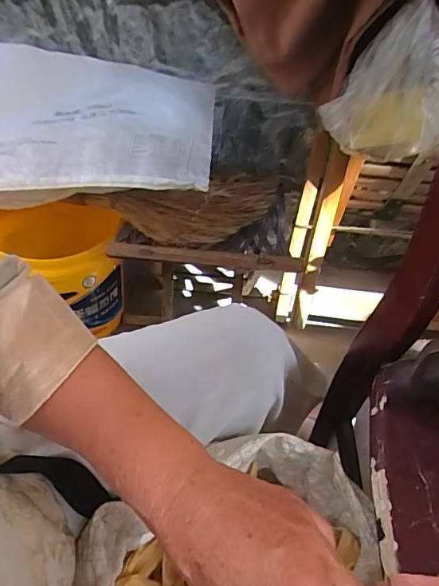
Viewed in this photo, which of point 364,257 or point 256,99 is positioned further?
point 364,257

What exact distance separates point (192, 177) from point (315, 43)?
0.254 metres

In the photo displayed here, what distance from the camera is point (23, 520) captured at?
32.7 centimetres

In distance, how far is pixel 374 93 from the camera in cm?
63.6

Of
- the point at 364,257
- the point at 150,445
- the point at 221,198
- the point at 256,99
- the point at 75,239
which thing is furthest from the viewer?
the point at 364,257

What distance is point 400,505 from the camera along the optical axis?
0.362 metres

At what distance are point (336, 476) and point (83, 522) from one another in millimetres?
246

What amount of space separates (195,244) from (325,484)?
423 mm

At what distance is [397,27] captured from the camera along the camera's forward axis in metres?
0.582

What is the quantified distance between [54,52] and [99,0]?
0.405 feet

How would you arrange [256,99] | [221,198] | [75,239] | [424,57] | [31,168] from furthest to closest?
[75,239] → [256,99] → [221,198] → [31,168] → [424,57]

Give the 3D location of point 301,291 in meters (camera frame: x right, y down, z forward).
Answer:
(0.150, -0.002, 0.852)

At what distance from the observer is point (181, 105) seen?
80.5 cm

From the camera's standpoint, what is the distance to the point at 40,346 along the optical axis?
0.269 metres

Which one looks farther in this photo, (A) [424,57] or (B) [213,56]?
(B) [213,56]

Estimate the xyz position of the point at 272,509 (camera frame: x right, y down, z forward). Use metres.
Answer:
(0.029, 0.116, 0.242)

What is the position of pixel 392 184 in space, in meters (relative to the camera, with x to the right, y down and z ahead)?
(0.317, -0.198, 0.866)

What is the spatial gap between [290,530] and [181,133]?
64.9cm

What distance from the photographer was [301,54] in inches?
27.44

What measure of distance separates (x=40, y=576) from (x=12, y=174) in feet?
1.950

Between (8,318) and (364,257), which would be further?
(364,257)

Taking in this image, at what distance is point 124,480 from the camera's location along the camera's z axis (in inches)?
9.50

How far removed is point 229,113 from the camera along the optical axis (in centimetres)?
93.5
